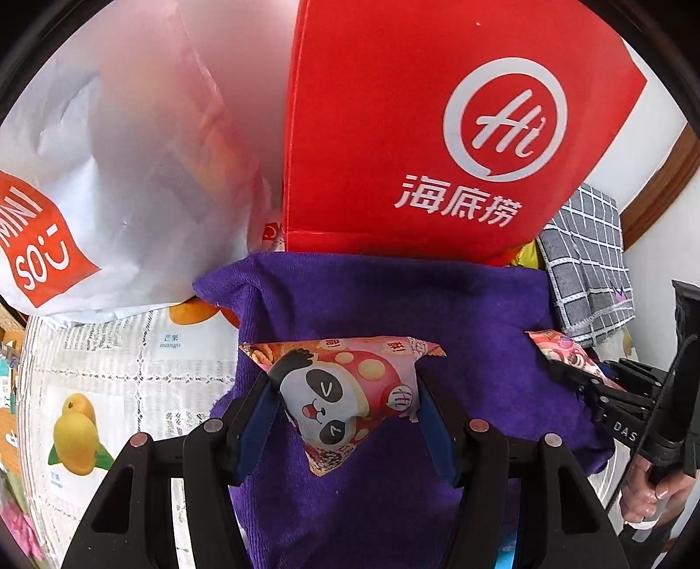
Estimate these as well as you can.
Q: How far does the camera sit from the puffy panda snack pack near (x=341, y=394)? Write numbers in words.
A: four inches
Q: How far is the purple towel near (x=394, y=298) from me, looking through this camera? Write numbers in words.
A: eight inches
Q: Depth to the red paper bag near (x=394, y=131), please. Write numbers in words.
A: four inches
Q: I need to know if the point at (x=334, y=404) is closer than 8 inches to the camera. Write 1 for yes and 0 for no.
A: 1
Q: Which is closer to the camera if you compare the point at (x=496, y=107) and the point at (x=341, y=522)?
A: the point at (x=496, y=107)
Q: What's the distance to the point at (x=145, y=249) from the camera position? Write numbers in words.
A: four inches
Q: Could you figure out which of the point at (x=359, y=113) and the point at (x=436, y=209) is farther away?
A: the point at (x=436, y=209)
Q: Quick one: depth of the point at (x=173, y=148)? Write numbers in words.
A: three inches
